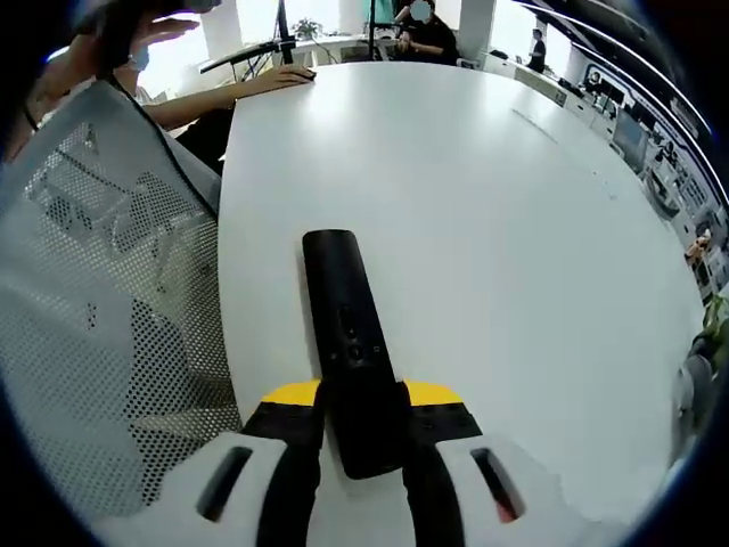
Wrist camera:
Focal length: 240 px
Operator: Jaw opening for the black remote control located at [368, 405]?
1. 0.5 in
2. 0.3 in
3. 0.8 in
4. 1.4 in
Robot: 4.
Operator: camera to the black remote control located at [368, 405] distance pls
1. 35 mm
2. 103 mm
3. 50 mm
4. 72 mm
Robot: 2.
